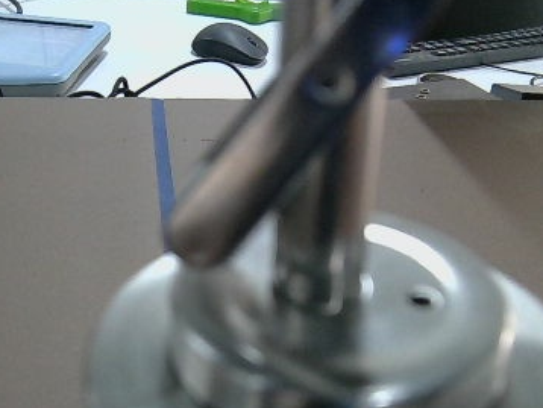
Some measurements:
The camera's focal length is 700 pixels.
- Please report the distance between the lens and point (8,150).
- about 48.0 centimetres
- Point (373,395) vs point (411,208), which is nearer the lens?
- point (373,395)
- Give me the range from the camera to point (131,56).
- about 94.6 centimetres
